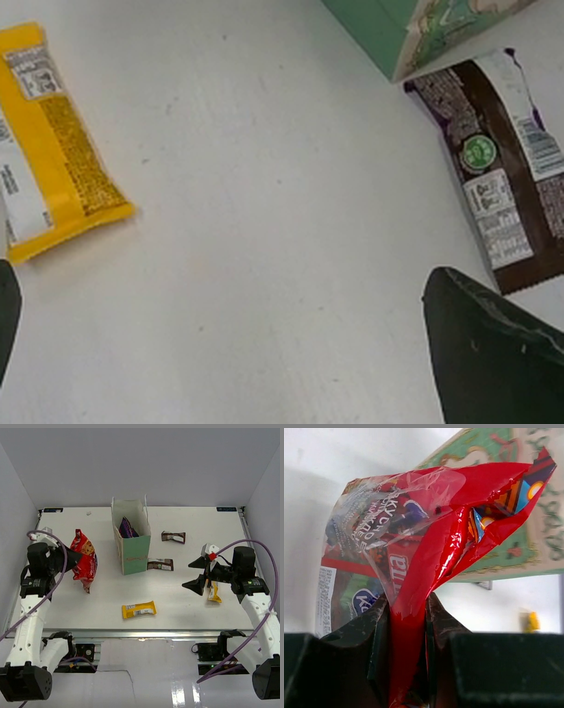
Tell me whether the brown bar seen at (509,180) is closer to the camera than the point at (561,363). No.
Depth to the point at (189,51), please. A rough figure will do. 16 in.
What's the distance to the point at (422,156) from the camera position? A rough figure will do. Close to 15 in.
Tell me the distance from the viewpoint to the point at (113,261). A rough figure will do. 14 in from the camera.
